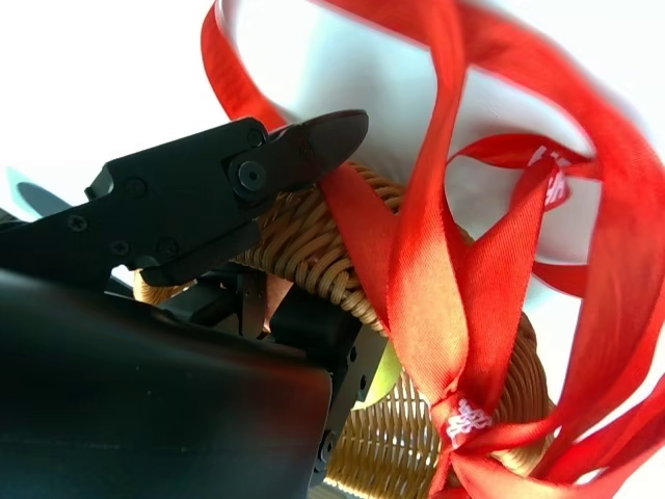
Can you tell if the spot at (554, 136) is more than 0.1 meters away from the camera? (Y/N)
Y.
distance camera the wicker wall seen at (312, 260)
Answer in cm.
Approximately 11.7 centimeters.
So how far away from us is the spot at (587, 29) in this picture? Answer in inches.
Approximately 4.7 inches.
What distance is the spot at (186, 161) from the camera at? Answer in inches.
Approximately 3.0 inches.
